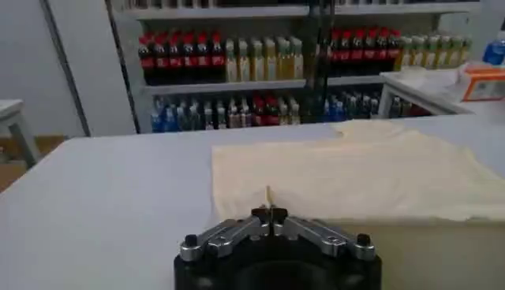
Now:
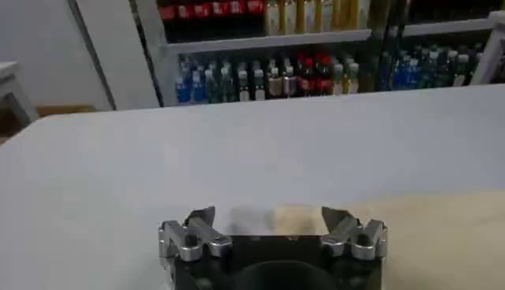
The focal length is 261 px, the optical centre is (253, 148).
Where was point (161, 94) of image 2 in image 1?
[139, 126]
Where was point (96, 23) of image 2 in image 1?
[79, 65]
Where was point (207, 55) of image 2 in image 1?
[179, 96]
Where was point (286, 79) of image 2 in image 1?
[243, 115]
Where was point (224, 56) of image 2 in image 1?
[193, 97]
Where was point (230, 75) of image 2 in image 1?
[197, 112]
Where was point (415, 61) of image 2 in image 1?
[341, 103]
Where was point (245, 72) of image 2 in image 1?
[210, 110]
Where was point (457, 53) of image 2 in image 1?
[369, 98]
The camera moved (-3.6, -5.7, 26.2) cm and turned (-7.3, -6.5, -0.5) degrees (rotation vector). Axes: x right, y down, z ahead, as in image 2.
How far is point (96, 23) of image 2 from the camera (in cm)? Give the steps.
Same point in image 1: (79, 65)
Lens distortion: small
Without the rotation = (79, 65) rotated by (7.3, 6.5, 0.5) degrees = (113, 32)
Disparity in x = 113 − 96 = 17 px
Pixels from centre = 113 − 253 = -140 px
Depth = (focal length × move right − pixels from centre × move ahead) / disparity = (261 × (-3.6) − (-140) × 26.2) / 17 = (-939.6 − (-3668)) / 17 = 2728.4 / 17 = 160.5 cm
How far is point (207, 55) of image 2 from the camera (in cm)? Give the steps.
Same point in image 1: (179, 96)
Lens distortion: small
Without the rotation = (179, 96) rotated by (7.3, 6.5, 0.5) degrees = (209, 62)
Disparity in y = 62 − 55 = 7 px, too small to triangulate
Depth ≈ 129.9 cm
